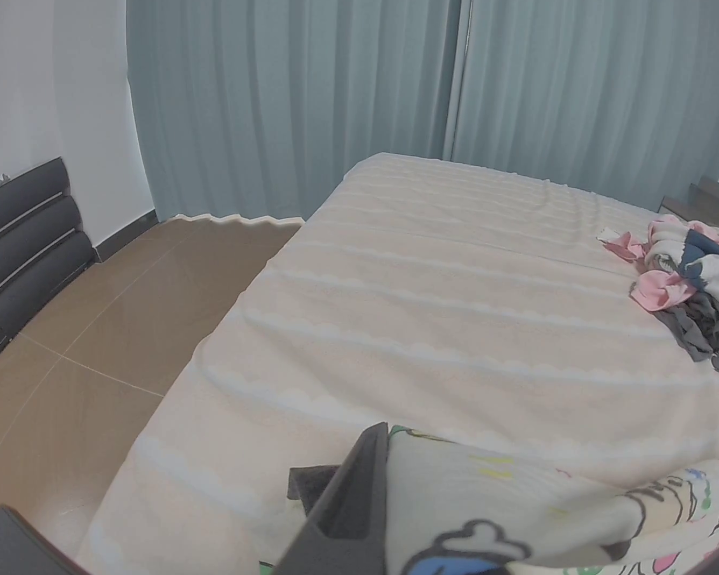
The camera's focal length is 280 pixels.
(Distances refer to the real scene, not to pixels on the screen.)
The vector from the spot at pixel 558,55 to the spot at pixel 188,420 has a length of 152.2 centimeters.
Judging by eye, the spot at pixel 371,147 is 117.4 centimeters from the camera.
The spot at pixel 443,289 appears at a camera distance of 30.9 centimeters.
Straight-line distance, the spot at pixel 513,104 to the spot at pixel 371,147: 65.3 centimeters.
